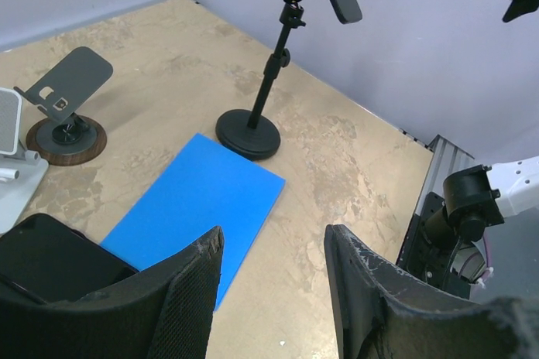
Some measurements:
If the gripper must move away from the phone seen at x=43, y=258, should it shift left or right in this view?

right

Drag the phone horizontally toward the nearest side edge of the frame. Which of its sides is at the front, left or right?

left

